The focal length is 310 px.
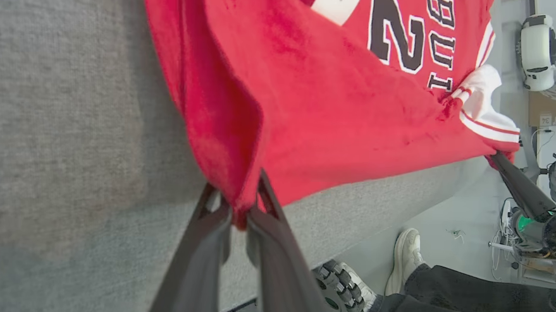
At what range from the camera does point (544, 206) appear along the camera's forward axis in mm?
388

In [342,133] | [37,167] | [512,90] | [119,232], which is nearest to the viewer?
[37,167]

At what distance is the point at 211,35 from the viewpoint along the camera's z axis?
9.7 centimetres

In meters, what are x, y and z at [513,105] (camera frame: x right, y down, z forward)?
(1.993, -0.429, 2.895)

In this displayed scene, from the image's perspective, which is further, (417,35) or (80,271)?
(417,35)

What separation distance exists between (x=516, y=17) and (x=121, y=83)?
3768 millimetres

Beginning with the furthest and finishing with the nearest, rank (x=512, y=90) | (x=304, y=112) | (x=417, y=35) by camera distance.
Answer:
(x=512, y=90), (x=417, y=35), (x=304, y=112)

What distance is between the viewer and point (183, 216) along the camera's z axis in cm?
12.0

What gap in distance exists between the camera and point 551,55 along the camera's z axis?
2878mm

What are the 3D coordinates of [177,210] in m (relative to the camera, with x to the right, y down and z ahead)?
(-0.040, 0.022, 0.117)

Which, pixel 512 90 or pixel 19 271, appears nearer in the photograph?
pixel 19 271

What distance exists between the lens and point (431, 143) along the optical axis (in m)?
0.262

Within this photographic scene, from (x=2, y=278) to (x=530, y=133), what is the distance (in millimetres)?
3979

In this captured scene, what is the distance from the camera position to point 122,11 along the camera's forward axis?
0.090 meters

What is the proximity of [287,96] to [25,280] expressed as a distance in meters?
0.119

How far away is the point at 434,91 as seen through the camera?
272mm

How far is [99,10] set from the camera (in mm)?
85

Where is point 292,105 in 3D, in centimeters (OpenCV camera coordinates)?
(0.6, -2.3, 14.4)

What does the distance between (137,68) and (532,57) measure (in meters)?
3.486

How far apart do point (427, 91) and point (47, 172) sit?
25.6 cm

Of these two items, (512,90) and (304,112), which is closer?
(304,112)

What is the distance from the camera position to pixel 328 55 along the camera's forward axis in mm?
153

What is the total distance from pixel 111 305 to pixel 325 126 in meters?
0.126
